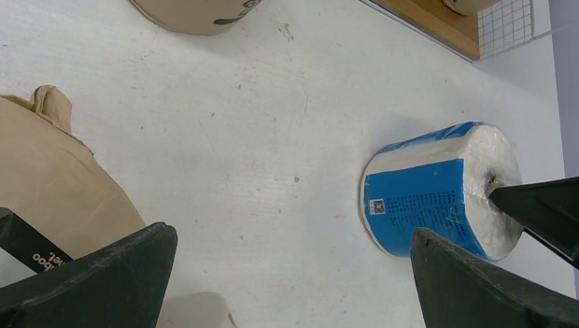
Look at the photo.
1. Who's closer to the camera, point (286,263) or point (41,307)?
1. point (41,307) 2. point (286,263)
1. point (41,307)
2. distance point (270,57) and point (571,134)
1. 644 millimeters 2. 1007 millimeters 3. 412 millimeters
1. 644 millimeters
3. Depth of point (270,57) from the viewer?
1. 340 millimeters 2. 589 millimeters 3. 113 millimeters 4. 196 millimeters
1. 340 millimeters
